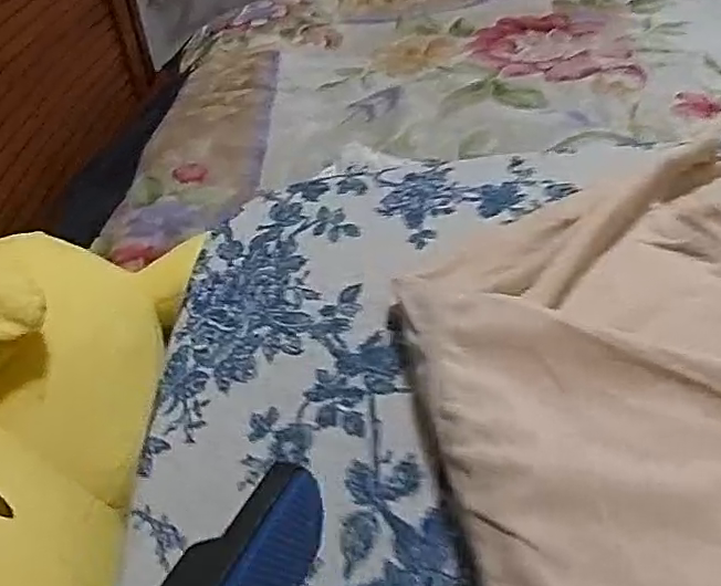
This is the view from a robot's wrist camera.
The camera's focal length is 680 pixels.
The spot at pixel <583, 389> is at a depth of 18.1 centimetres.
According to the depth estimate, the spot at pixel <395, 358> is 21.6 centimetres from the camera.
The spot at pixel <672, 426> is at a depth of 16.8 centimetres.
